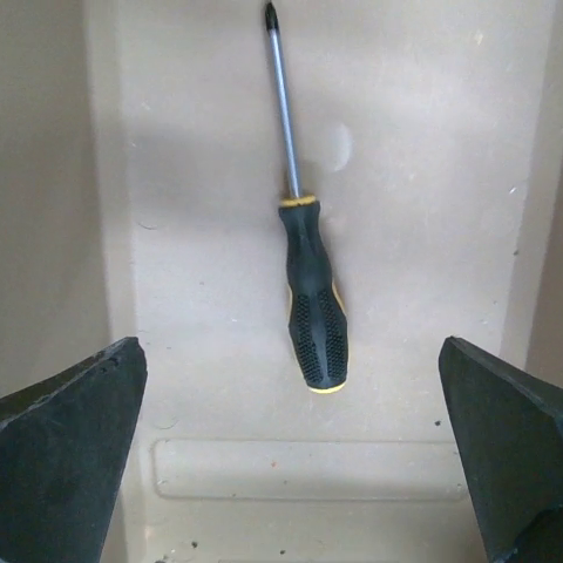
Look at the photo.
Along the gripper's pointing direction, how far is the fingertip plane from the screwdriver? 42 mm
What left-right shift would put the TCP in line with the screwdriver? 9 mm right
